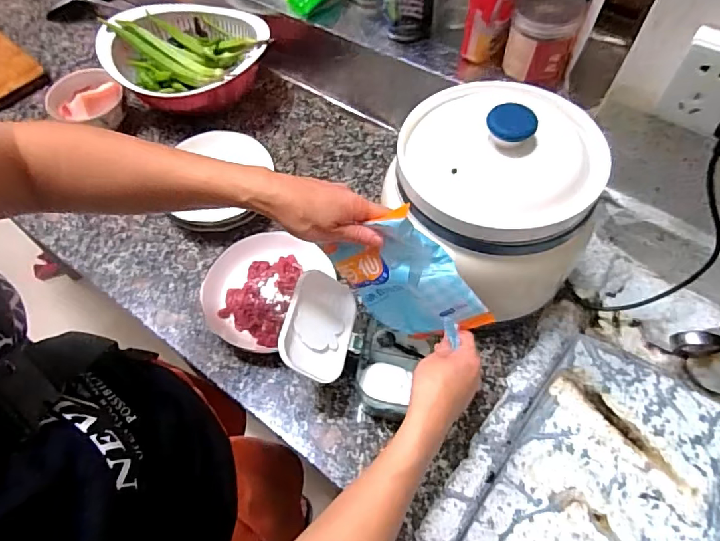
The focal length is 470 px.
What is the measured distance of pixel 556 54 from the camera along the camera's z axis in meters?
0.609

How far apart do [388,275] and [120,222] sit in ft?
1.517

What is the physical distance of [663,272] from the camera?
2.136ft

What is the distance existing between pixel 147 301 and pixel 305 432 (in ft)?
0.922

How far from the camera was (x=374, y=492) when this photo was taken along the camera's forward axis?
0.355 metres

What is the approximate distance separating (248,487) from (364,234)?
11.24 inches

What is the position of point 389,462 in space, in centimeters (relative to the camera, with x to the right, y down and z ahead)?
(2.3, 15.3, 37.7)

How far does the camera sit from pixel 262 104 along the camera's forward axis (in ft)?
2.715

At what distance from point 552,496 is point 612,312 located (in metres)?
0.249

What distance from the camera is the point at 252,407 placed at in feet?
1.827

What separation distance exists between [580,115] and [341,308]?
328 millimetres

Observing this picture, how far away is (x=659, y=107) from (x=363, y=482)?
0.476 m

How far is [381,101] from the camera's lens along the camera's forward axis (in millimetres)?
822

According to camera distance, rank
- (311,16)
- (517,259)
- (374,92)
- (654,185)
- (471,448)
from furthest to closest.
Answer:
(374,92) → (311,16) → (654,185) → (471,448) → (517,259)

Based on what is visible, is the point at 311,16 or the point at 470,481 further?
the point at 311,16

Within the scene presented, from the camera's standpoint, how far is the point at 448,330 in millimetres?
473

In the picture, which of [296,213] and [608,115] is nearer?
[296,213]

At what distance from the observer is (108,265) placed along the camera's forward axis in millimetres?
659

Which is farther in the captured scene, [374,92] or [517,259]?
[374,92]

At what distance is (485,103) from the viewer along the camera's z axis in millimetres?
522

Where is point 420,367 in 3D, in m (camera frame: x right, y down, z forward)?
(0.056, 0.091, 0.443)

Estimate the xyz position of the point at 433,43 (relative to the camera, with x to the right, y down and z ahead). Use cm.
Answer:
(10.4, -32.5, 69.3)

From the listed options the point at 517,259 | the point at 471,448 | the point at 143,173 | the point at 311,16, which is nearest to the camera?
the point at 143,173
